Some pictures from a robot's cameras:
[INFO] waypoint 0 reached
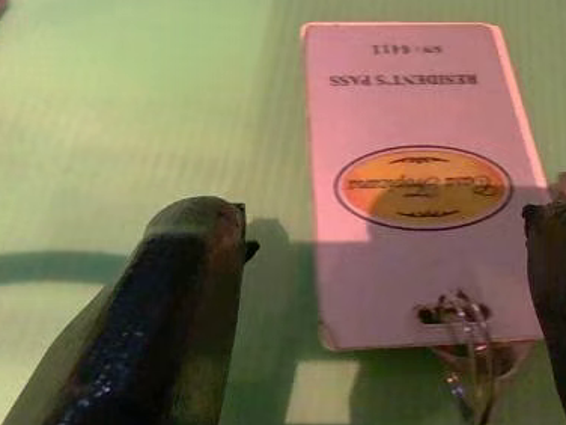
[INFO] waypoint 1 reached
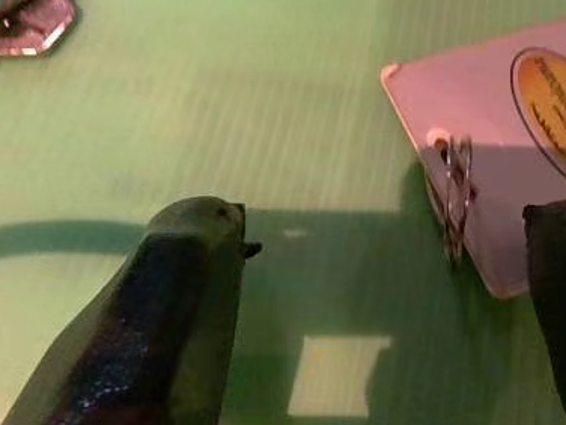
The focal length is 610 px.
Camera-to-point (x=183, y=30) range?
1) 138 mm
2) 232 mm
1) 138 mm
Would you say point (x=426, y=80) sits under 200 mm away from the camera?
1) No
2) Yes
2) Yes
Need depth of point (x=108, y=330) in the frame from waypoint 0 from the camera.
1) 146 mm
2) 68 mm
2) 68 mm
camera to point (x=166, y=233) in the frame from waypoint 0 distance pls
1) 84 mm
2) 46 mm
1) 84 mm
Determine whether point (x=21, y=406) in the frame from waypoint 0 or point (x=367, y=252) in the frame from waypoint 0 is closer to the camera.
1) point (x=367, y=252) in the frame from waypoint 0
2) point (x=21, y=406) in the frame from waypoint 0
2) point (x=21, y=406) in the frame from waypoint 0
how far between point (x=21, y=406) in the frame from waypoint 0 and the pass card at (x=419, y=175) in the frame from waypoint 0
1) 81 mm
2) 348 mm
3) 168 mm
1) 81 mm
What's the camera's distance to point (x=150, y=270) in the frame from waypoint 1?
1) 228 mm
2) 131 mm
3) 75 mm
3) 75 mm
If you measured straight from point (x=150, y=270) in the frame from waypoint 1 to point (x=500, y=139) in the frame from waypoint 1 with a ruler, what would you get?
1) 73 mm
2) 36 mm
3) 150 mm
1) 73 mm
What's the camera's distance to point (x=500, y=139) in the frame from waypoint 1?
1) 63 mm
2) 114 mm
2) 114 mm
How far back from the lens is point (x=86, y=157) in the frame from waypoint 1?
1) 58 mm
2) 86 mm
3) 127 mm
3) 127 mm
